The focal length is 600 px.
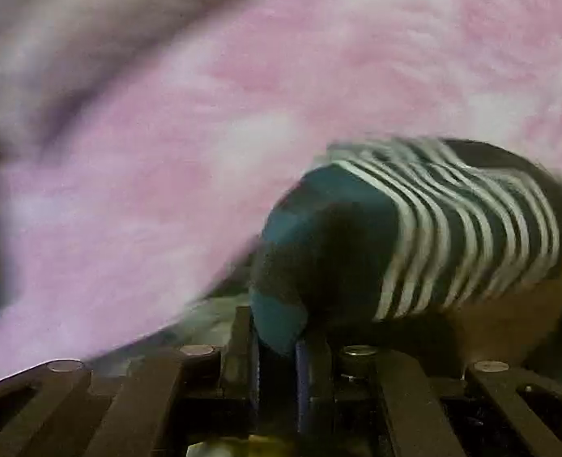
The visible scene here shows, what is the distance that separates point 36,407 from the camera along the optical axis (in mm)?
77

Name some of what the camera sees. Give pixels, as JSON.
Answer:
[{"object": "striped garment", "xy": [437, 227]}]

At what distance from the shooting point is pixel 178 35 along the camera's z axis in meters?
0.569

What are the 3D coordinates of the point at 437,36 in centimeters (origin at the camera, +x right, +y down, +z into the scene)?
(10.4, -12.6, 37.8)

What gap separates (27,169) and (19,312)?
191 millimetres

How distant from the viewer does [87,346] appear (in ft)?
1.702

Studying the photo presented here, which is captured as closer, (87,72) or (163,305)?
(163,305)

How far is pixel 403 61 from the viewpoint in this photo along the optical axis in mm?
390

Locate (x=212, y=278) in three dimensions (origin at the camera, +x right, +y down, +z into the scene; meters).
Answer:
(-0.050, 0.037, 0.442)

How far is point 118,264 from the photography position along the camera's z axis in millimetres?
523

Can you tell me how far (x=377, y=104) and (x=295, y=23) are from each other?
0.123 m

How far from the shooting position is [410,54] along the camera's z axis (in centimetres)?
38.9

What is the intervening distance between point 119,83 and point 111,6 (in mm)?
101

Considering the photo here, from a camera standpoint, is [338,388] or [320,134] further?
[320,134]

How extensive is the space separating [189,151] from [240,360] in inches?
16.36

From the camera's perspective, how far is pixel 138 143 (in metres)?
0.557

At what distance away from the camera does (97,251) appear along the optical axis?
0.552m

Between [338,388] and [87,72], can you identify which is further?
[87,72]
